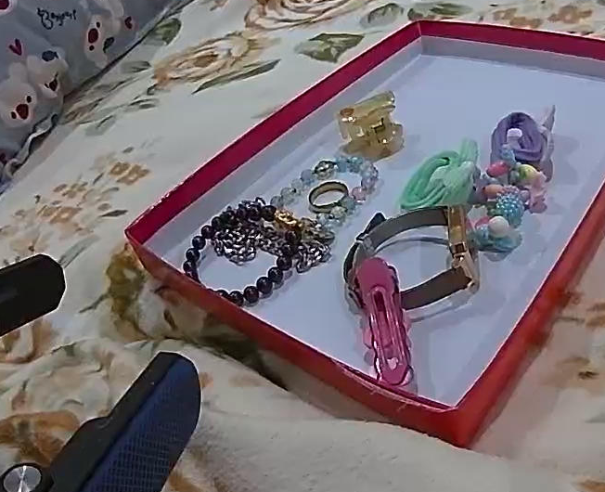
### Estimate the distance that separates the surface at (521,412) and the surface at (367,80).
288 mm.

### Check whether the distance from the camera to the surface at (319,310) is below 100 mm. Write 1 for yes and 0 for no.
0

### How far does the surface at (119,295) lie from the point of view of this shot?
330 mm.

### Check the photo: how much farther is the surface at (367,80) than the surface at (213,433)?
218 mm.

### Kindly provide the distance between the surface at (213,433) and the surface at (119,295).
166 mm.

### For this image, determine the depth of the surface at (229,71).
595 mm.

